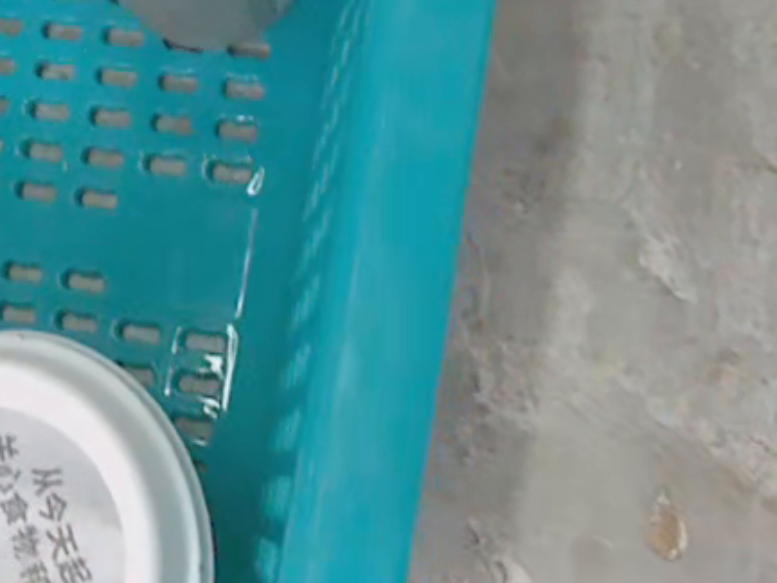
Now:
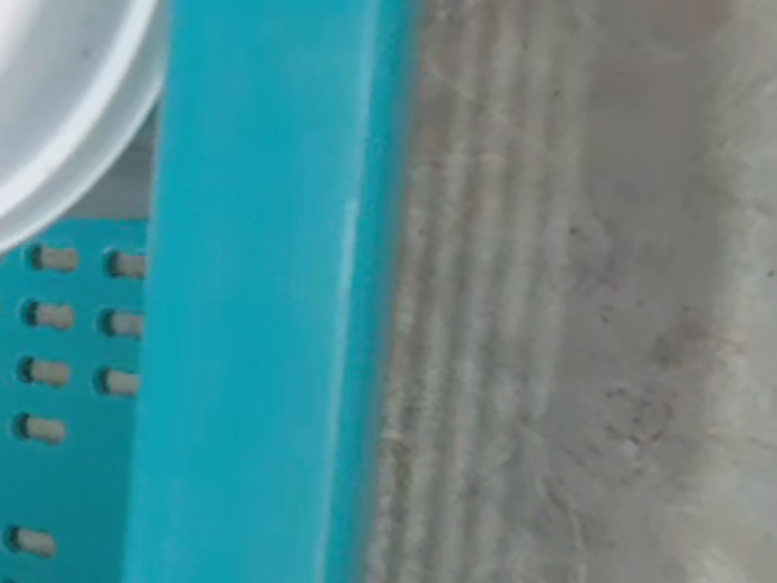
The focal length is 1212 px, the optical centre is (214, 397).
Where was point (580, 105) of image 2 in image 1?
out of view
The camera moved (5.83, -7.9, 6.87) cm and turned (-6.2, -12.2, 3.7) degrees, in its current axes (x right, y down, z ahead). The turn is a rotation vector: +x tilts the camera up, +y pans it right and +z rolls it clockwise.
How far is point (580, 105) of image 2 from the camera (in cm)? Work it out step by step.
Match in image 1: out of view, so can't triangulate
Depth by eye ≈ 17.3 cm
